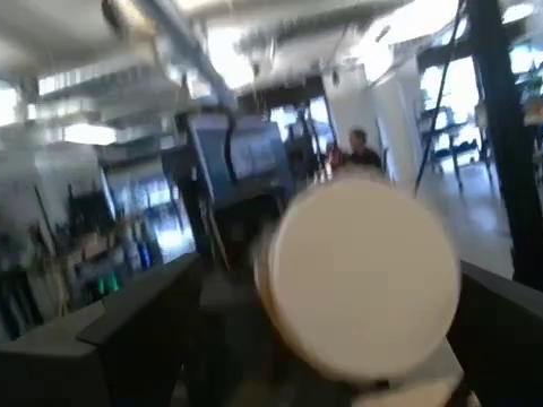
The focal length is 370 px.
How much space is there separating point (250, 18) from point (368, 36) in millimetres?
1480

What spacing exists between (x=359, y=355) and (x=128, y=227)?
197.37 inches

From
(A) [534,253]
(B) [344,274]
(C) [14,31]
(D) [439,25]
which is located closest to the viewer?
(B) [344,274]

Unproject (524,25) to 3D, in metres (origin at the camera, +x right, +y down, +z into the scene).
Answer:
(2.717, -1.915, 3.831)

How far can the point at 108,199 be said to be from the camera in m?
4.752

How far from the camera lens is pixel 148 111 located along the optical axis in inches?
188.10

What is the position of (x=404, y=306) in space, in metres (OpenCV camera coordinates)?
(0.030, 0.024, 0.082)

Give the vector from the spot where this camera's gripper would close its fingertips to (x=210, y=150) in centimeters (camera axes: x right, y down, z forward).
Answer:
(-18.8, -17.2, 95.8)

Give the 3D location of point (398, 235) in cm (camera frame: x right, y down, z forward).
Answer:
(3.1, 0.8, 8.8)

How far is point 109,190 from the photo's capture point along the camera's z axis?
4.749 metres

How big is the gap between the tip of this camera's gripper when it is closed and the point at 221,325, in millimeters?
65

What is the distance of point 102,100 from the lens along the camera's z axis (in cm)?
476.4

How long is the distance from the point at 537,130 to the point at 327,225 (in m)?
4.932

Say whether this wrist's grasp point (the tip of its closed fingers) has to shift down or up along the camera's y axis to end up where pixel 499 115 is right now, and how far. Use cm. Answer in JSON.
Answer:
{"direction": "up", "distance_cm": 13.9}

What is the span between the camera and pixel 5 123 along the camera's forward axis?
4.395 m

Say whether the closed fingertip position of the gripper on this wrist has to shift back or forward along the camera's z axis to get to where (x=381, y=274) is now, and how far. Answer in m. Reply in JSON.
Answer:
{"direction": "back", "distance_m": 0.025}

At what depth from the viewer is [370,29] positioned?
4.291m

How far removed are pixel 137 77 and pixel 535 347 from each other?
489.1 cm

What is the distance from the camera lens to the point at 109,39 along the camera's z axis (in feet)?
12.616

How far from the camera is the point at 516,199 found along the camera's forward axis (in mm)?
495

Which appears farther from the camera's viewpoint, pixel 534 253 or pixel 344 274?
pixel 534 253

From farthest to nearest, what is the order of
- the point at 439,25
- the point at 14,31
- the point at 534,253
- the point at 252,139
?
the point at 439,25 > the point at 14,31 > the point at 252,139 > the point at 534,253

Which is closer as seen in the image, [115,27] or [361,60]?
[115,27]

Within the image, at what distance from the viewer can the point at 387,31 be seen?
4.314 meters

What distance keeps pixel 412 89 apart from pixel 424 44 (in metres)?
0.561

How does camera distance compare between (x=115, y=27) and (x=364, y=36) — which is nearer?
(x=115, y=27)

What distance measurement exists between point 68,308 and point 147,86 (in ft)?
9.279
